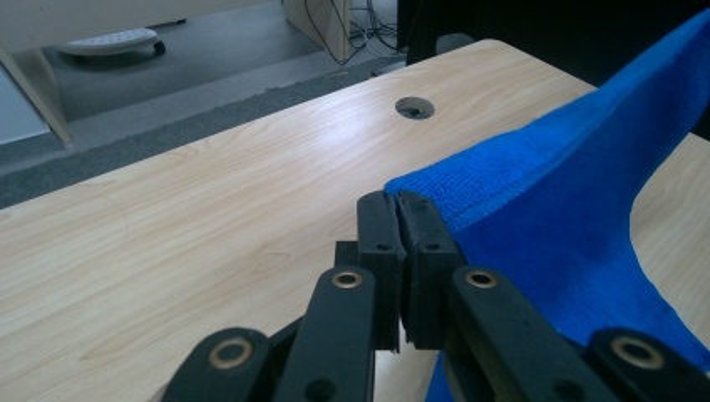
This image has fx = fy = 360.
- I need to know which is nearer the camera, pixel (580, 81) or pixel (662, 332).
= pixel (662, 332)
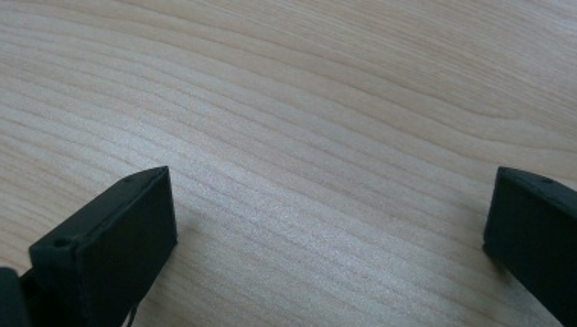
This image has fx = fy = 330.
- I need to know which is nearer the camera, pixel (568, 35) or pixel (192, 180).
= pixel (192, 180)
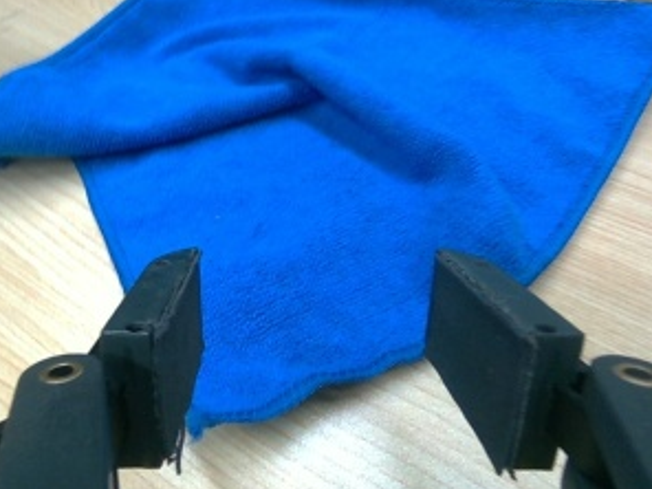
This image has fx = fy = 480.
- I need to know which is nearer the camera, pixel (452, 468) or pixel (216, 56).
= pixel (452, 468)
